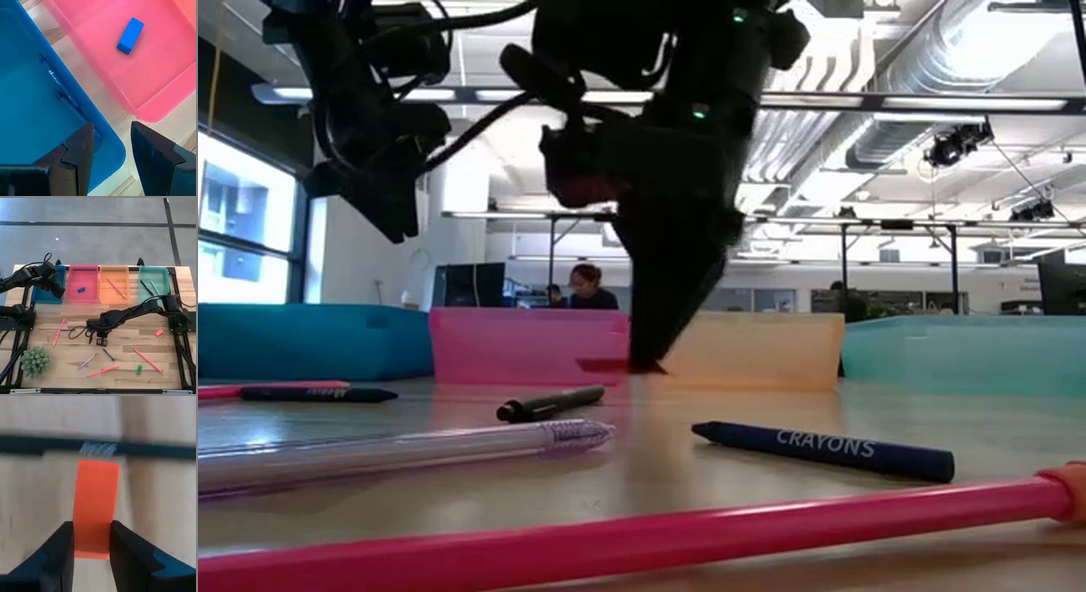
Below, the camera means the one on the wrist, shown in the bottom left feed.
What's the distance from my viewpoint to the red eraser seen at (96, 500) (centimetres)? 9.6 centimetres.
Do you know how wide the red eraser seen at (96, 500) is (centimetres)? 1.8 centimetres.
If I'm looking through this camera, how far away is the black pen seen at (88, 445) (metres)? 0.125 metres.
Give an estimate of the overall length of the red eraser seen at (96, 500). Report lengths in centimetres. 4.4 centimetres.
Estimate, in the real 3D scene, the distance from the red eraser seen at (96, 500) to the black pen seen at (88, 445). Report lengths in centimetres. 4.2 centimetres.
